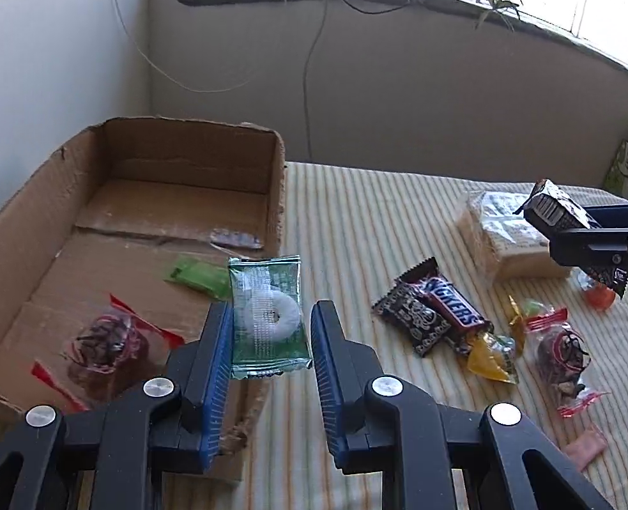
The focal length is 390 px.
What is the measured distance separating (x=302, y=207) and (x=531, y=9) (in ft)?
5.434

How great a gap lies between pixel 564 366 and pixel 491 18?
672mm

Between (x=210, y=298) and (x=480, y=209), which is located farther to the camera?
(x=480, y=209)

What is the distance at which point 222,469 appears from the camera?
142 millimetres

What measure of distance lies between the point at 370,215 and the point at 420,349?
0.143 m

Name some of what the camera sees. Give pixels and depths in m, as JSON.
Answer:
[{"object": "yellow candy", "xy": [491, 356], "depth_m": 0.226}, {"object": "cardboard box", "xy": [127, 196], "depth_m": 0.308}, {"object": "green mint packet", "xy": [268, 317], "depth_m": 0.124}, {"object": "dark patterned packet", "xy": [411, 317], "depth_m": 0.253}, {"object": "small green wrapper", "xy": [197, 276], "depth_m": 0.254}]

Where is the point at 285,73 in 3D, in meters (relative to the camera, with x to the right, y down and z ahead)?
(-0.046, -0.322, 0.648)

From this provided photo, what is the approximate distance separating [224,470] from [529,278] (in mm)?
295

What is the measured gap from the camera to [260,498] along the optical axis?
16.2 cm

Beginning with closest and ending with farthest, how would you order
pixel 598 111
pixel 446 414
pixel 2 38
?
pixel 446 414 → pixel 2 38 → pixel 598 111

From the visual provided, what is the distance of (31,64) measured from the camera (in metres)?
0.258

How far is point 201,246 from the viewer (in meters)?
0.280

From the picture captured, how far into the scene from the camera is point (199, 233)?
29.0 cm

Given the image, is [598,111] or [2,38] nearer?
[2,38]

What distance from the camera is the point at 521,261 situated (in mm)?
297

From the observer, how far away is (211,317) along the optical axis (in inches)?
4.29

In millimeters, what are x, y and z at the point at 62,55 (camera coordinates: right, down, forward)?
(-262, -205, 312)

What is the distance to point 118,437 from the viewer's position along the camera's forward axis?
63mm
